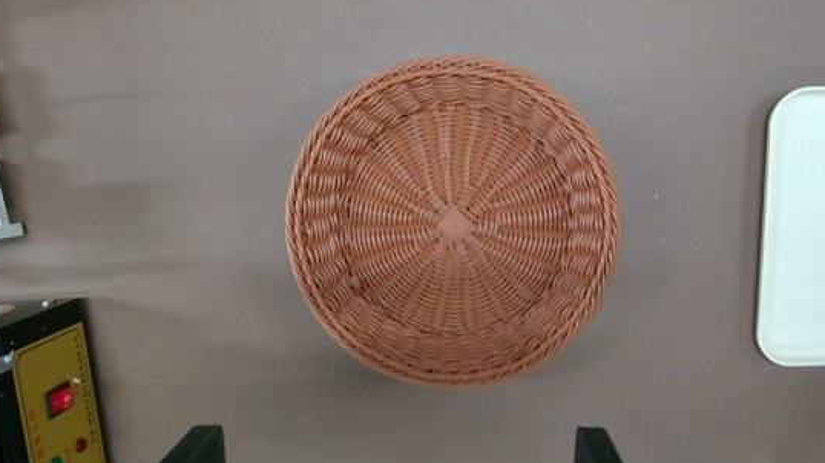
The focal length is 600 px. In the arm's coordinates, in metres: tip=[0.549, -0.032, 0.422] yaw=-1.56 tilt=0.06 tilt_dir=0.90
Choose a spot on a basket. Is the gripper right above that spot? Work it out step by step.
Basket: pixel (454, 218)
Where the gripper would land: (453, 244)
Error right in the image ~ 0.001 m
Error up in the image ~ 0.025 m
Image right, in the arm's axes = (cos(yaw), sin(yaw)) = (cos(-1.56), sin(-1.56)) = (0.011, -1.000)
Image up, in the arm's axes = (-sin(yaw), cos(yaw)) = (1.000, 0.011)
Move = error right * image right + error up * image up = 0.001 * (0.011, -1.000) + 0.025 * (1.000, 0.011) = (0.025, -0.001) m
Goal = tip + move = (0.549, -0.032) + (0.025, -0.001) = (0.574, -0.033) m
Distance to move = sqrt(0.025**2 + (-0.001)**2) = 0.025 m
Lined up (within 0.02 m)? 0.025 >= 0.02, so no
